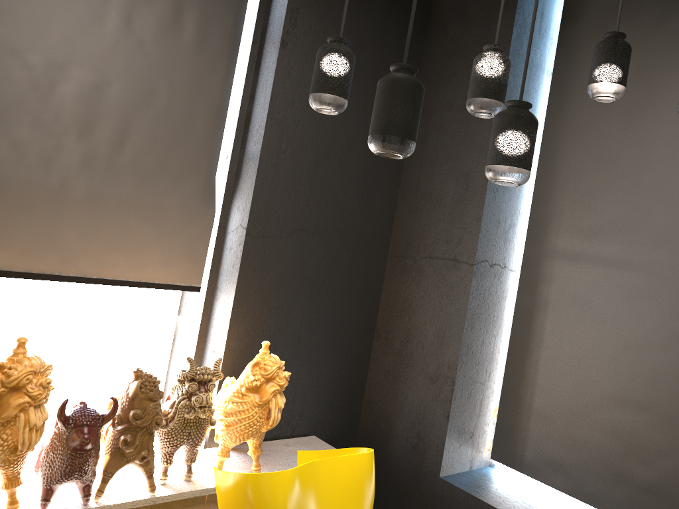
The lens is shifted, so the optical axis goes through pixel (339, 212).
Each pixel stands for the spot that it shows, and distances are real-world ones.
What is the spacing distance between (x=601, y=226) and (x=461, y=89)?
1151mm

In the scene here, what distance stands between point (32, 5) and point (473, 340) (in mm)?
2815

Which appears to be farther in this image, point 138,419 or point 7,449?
point 138,419

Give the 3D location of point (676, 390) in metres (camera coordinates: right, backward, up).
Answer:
(1.65, -2.87, -0.87)

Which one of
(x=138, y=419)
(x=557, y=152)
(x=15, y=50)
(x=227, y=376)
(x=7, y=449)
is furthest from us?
(x=557, y=152)

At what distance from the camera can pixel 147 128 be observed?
297cm

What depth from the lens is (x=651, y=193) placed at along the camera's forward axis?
3.10 metres

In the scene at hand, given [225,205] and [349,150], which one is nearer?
[225,205]

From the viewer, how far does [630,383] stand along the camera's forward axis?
9.93 feet

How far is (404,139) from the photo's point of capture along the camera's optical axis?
2217 centimetres

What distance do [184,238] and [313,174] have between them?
0.81 m

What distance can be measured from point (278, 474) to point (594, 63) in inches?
70.9

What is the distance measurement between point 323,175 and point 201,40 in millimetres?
1003

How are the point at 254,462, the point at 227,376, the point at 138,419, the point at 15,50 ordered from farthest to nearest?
the point at 227,376 → the point at 254,462 → the point at 15,50 → the point at 138,419

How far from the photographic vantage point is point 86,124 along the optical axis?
9.10 feet

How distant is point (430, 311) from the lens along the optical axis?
3530 millimetres

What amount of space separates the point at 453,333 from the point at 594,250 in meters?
0.91

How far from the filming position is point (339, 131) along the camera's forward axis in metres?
3.50

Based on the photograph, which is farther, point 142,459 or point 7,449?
point 142,459

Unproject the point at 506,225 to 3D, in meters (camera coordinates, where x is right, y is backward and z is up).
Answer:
(1.01, -3.52, -0.08)

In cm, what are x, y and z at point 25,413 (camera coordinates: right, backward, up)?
(-109, -204, -70)

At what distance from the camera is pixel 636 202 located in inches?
124

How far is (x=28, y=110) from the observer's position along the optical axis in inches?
103
